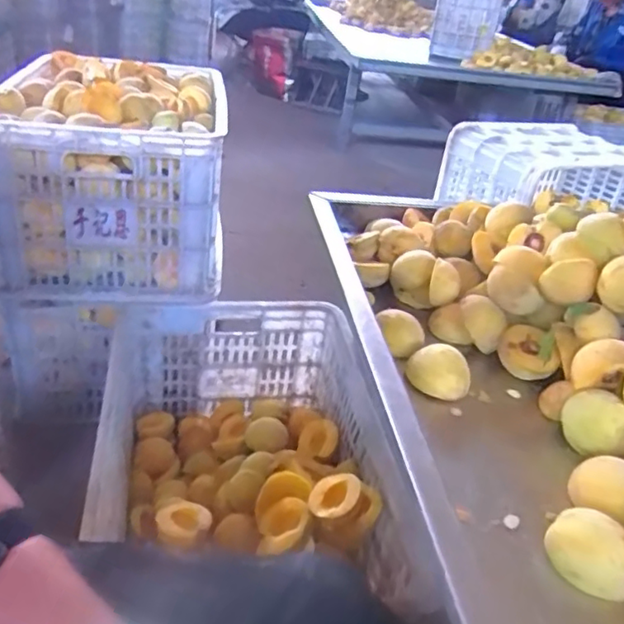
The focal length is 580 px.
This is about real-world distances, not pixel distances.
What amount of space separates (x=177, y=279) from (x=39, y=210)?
9.09 inches

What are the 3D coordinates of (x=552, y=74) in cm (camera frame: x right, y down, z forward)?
(100.7, -99.5, 241.5)

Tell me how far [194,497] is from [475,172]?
821 mm

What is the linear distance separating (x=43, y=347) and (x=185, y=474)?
316 millimetres

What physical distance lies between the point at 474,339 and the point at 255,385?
1.513 feet

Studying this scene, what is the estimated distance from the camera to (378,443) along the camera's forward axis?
777 mm

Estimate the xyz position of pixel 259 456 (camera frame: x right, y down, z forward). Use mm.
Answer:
(-76, 206, 857)

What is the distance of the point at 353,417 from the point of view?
874 mm

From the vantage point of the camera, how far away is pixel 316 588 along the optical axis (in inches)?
17.20

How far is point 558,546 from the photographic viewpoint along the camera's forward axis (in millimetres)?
474

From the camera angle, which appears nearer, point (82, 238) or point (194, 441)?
point (82, 238)

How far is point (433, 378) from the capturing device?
24.48 inches

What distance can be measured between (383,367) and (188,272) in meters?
0.472

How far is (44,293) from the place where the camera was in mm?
903

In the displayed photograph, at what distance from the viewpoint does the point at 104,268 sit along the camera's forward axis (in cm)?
92.1

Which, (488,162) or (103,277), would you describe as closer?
(103,277)

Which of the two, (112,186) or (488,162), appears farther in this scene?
(488,162)

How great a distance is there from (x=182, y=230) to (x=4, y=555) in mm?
638

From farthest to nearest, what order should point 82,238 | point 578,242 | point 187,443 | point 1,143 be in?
point 187,443 → point 82,238 → point 1,143 → point 578,242

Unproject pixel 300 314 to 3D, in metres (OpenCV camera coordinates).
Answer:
(-0.020, 0.004, 0.991)

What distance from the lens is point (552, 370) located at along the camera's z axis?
0.673m

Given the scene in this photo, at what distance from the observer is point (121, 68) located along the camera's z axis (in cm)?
110.5

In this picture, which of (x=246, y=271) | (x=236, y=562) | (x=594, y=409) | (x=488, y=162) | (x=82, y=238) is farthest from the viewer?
(x=246, y=271)
